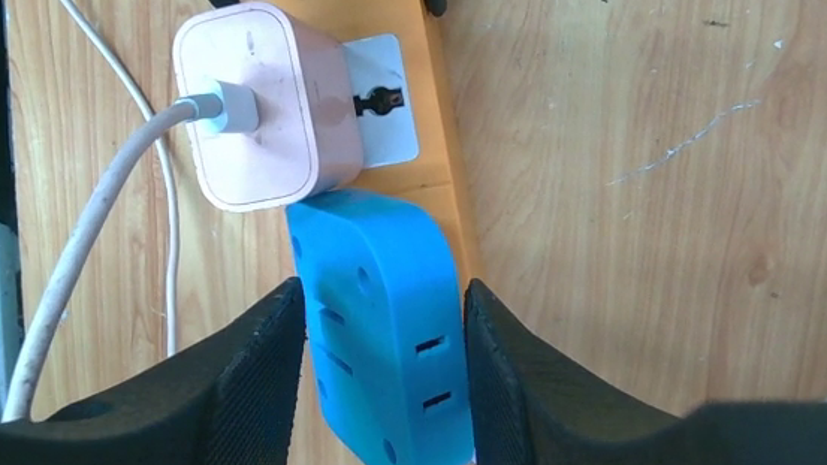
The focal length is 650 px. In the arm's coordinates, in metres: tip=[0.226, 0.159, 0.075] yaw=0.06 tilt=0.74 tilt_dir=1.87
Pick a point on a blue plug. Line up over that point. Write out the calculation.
Blue plug: at (368, 241)
Where the gripper would land: (382, 293)
Gap right in the picture ≈ 0.002 m
Gap up in the picture ≈ 0.016 m
Picture right, in the arm's axes = (cos(yaw), sin(yaw)) = (cos(0.06), sin(0.06)) = (0.998, 0.060)
Picture up, in the arm's axes = (-sin(yaw), cos(yaw)) = (-0.060, 0.998)
Move = gap right × picture right + gap up × picture up = 0.002 × (0.998, 0.060) + 0.016 × (-0.060, 0.998) = (0.001, 0.016) m
New position = tip + move = (0.226, 0.159) + (0.001, 0.016) = (0.227, 0.175) m
Length of the move = √(0.001² + 0.016²) = 0.016 m
Lined up before the move (within 0.02 m)? 0.016 < 0.02, so yes
